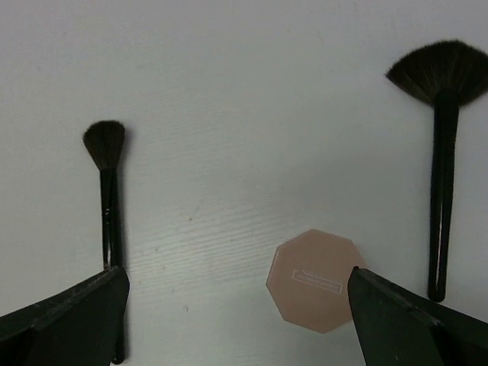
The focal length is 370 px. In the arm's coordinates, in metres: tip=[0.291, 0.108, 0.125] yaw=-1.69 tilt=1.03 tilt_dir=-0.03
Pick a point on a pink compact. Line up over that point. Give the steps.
Pink compact: pixel (314, 279)
Where the gripper would land: (264, 280)
Gap right in the picture ≈ 0.034 m
Gap up in the picture ≈ -0.001 m
Picture right, in the arm's axes = (cos(yaw), sin(yaw)) = (cos(-1.69), sin(-1.69)) = (-0.119, -0.993)
Picture up, in the arm's axes = (-sin(yaw), cos(yaw)) = (0.993, -0.119)
Move = gap right * picture right + gap up * picture up = 0.034 * (-0.119, -0.993) + (-0.001) * (0.993, -0.119) = (-0.005, -0.034) m
New position = tip + move = (0.291, 0.108) + (-0.005, -0.034) = (0.286, 0.074) m
Length of the move = sqrt((-0.005)^2 + (-0.034)^2) = 0.034 m
Lined up to begin with (within 0.02 m)? 0.034 >= 0.02, so no
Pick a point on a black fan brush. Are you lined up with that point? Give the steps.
Black fan brush: pixel (443, 169)
Where the gripper would land: (264, 280)
Gap right in the picture ≈ 0.126 m
Gap up in the picture ≈ 0.074 m
Picture right, in the arm's axes = (cos(yaw), sin(yaw)) = (cos(-1.69), sin(-1.69)) = (-0.119, -0.993)
Picture up, in the arm's axes = (-sin(yaw), cos(yaw)) = (0.993, -0.119)
Move = gap right * picture right + gap up * picture up = 0.126 * (-0.119, -0.993) + 0.074 * (0.993, -0.119) = (0.058, -0.134) m
New position = tip + move = (0.291, 0.108) + (0.058, -0.134) = (0.349, -0.026) m
Length of the move = sqrt(0.058^2 + (-0.134)^2) = 0.146 m
Lined up (within 0.02 m)? 0.146 >= 0.02, so no
